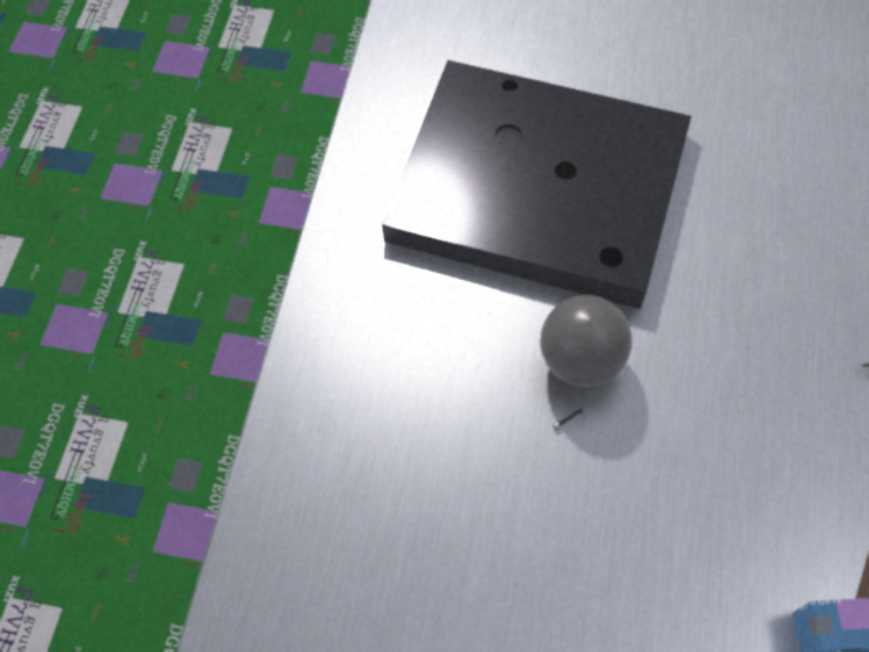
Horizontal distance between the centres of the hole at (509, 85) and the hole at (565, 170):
0.083 m
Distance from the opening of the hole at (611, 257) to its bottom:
0.012 m
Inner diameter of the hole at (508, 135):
0.019 m
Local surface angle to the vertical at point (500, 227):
90°
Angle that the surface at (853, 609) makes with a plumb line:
90°
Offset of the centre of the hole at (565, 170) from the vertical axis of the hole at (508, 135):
0.049 m
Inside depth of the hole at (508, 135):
0.003 m
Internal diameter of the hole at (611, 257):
0.016 m
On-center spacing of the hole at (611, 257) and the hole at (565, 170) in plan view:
0.074 m
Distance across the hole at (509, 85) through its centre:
0.012 m
